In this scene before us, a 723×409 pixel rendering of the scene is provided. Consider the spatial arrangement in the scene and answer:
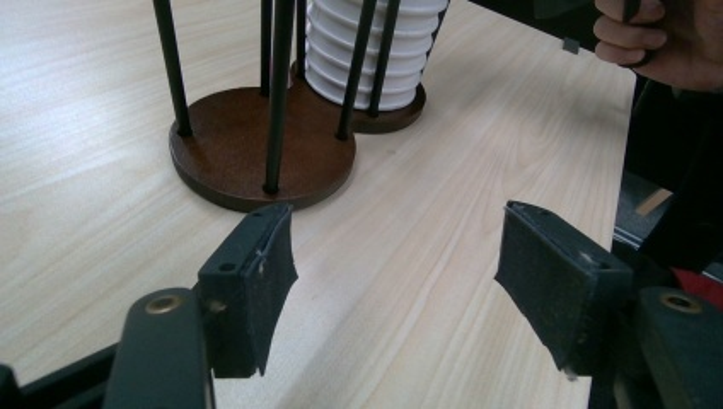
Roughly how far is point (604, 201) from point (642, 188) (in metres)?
1.485

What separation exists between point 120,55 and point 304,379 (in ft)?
0.857

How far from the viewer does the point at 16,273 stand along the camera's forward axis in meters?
0.150

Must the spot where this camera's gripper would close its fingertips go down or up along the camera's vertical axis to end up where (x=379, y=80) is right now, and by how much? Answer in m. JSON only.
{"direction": "up", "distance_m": 0.087}

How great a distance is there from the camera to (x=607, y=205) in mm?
265

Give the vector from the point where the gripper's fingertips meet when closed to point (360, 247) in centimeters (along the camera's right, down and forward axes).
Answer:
(-1.0, 1.5, 8.0)

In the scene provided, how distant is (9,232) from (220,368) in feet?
0.508

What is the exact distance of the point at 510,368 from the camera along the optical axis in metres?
0.166

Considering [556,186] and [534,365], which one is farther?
[556,186]

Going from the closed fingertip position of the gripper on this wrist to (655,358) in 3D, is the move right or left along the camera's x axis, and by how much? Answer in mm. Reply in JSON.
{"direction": "right", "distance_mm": 34}

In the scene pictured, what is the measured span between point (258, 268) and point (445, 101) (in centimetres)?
27.7

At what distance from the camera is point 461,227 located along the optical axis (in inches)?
8.63

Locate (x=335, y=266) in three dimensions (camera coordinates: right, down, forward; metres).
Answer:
(-0.013, 0.031, 0.183)

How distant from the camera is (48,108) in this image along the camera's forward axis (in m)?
0.215

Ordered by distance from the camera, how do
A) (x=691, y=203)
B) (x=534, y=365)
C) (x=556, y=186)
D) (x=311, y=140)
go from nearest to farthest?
1. (x=534, y=365)
2. (x=311, y=140)
3. (x=556, y=186)
4. (x=691, y=203)

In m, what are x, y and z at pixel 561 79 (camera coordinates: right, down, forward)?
(0.220, -0.138, 0.405)

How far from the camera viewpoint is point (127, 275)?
159 millimetres

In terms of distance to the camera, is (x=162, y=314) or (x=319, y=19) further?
(x=319, y=19)

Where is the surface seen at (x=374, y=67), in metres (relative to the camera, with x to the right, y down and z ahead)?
(0.008, -0.088, 0.236)

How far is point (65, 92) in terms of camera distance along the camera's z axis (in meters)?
0.227

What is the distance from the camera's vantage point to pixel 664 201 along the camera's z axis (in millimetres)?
1401

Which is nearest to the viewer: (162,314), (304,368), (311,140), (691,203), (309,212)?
(162,314)

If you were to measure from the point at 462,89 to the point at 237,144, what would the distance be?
21.9cm

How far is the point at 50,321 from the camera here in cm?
14.0

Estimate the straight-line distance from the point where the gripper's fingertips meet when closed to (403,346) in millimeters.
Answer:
75

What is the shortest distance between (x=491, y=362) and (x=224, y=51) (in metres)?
0.292

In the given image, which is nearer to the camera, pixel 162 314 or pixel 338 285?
pixel 162 314
